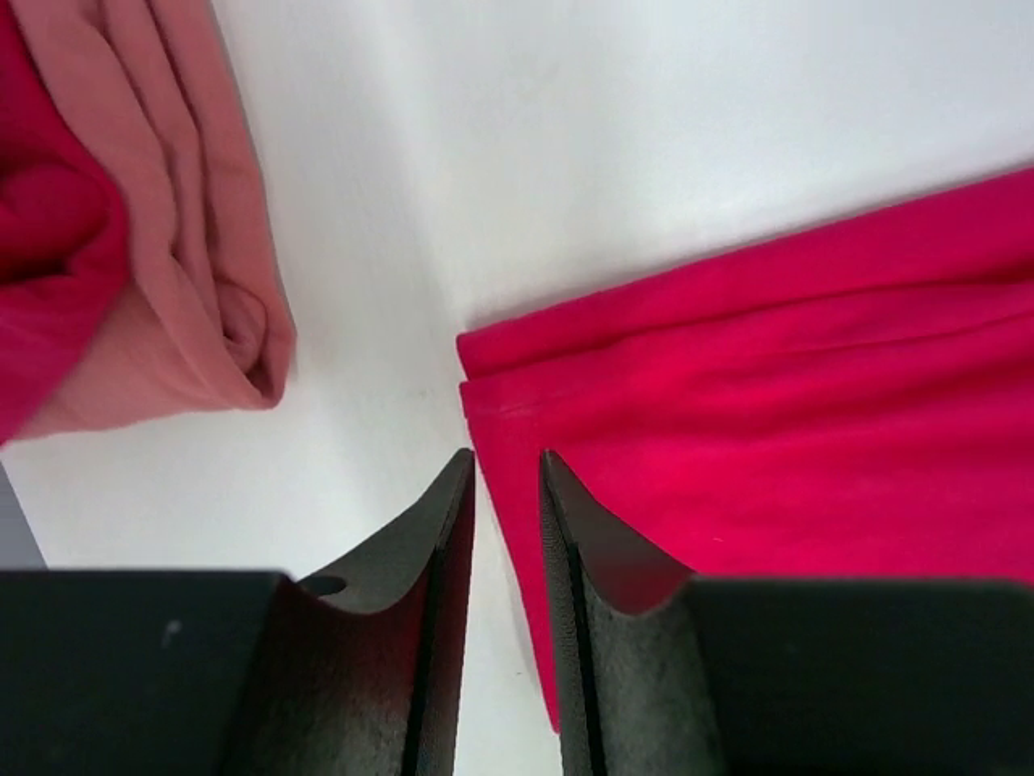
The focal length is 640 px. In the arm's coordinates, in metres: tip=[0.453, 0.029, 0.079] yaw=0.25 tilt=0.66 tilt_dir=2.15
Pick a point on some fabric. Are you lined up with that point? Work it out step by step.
Fabric: pixel (802, 404)
Where the gripper would land if lowered vertically: (551, 399)
Gap right in the picture ≈ 0.078 m
Gap up in the picture ≈ 0.003 m
Picture right, in the arm's axes = (cos(yaw), sin(yaw)) = (cos(0.25), sin(0.25)) = (0.969, 0.247)
Picture up, in the arm's axes = (-sin(yaw), cos(yaw)) = (-0.247, 0.969)
Move = gap right × picture right + gap up × picture up = 0.078 × (0.969, 0.247) + 0.003 × (-0.247, 0.969) = (0.075, 0.022) m
New position = tip + move = (0.453, 0.029) + (0.075, 0.022) = (0.528, 0.051) m
Length of the move = √(0.075² + 0.022²) = 0.078 m
Lined up (within 0.02 m)? 0.078 ≥ 0.02, so no
